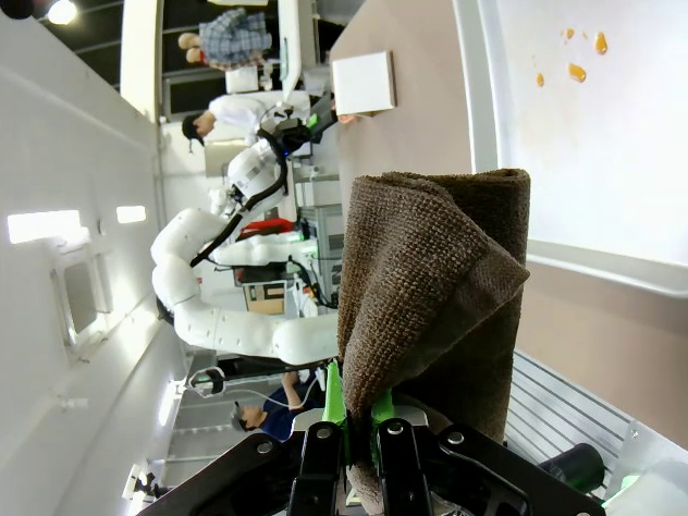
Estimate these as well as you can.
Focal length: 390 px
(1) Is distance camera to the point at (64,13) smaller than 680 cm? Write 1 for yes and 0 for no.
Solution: 1
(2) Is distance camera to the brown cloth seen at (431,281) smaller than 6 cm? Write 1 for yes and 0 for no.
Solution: 0
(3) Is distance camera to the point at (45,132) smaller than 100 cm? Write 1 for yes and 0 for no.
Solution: 0
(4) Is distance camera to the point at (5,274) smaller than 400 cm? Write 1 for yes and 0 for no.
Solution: 1
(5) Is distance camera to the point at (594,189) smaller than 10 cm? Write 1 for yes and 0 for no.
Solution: 0
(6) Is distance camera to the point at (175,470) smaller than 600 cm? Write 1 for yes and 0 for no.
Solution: 1
